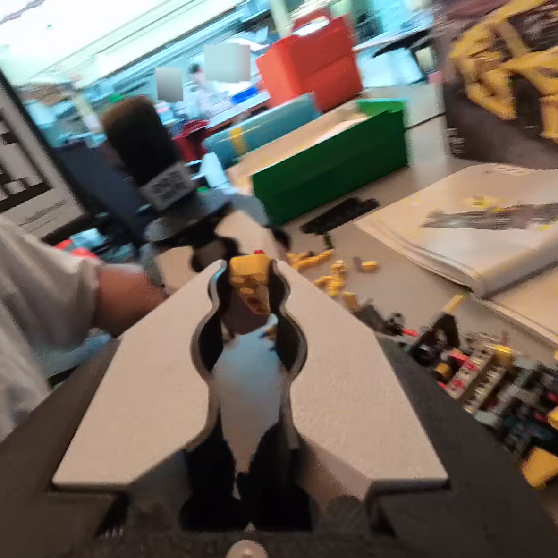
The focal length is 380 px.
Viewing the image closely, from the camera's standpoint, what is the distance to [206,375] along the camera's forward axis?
0.097 m

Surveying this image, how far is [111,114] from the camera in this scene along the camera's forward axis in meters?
0.255

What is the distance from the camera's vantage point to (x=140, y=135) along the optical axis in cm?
26.6

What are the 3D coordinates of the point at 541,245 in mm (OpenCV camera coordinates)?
(212, -24, 333)

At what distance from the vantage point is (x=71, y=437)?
0.216 ft

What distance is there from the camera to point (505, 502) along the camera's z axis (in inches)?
2.39

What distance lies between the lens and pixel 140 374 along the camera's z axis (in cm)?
8.1

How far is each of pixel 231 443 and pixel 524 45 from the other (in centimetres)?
50.4

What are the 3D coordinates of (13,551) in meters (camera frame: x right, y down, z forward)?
(-0.039, 0.040, 0.049)

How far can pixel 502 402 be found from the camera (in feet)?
0.714

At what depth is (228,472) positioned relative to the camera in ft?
0.890

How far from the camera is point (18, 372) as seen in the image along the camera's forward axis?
14.28 inches

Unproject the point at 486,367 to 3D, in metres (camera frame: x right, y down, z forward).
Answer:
(0.131, 0.059, 0.251)
